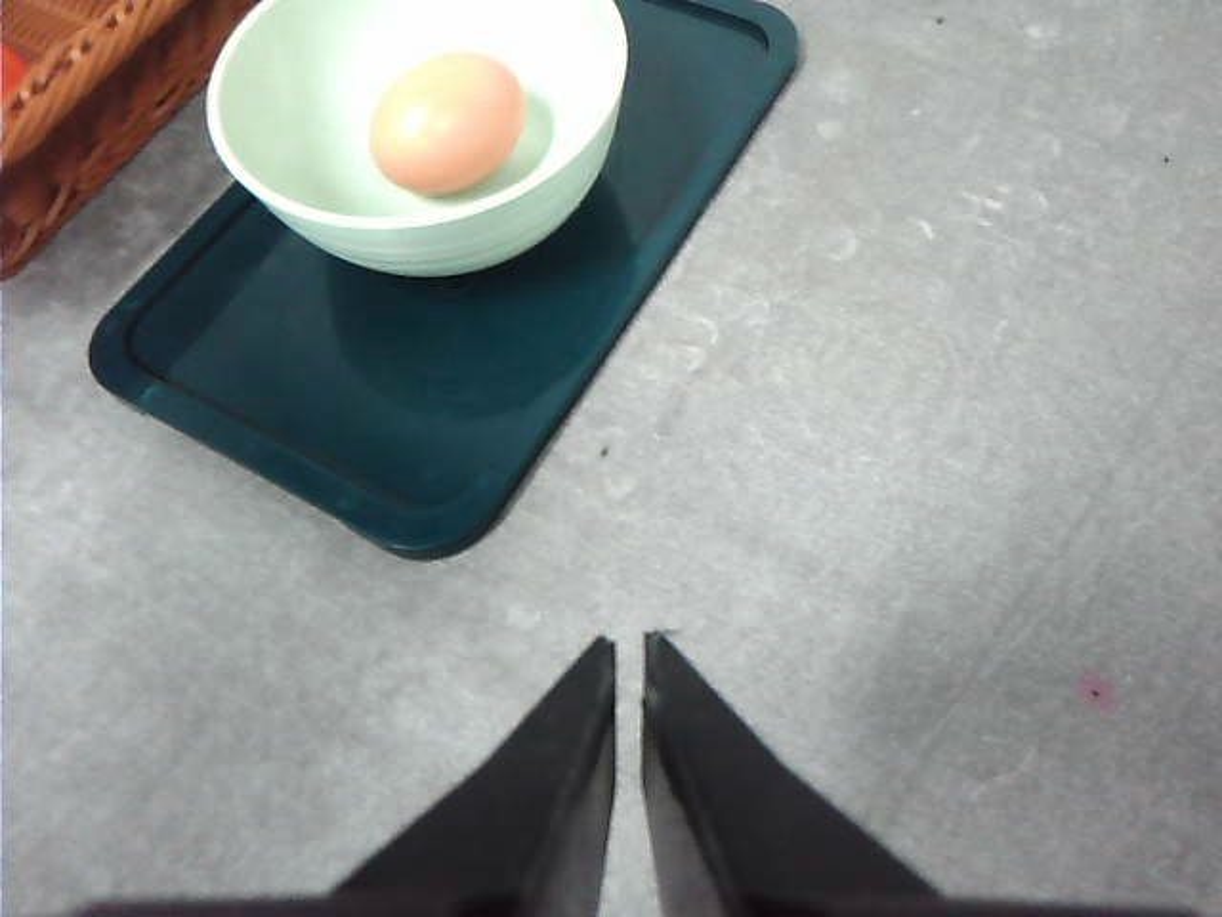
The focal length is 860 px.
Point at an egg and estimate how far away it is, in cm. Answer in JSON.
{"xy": [451, 115], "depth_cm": 29.0}
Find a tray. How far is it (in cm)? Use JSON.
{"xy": [401, 402], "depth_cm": 28.8}
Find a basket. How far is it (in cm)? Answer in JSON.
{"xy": [117, 65], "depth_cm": 29.8}
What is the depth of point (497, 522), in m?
0.271
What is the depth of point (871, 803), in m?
0.232
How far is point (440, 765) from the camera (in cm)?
24.1
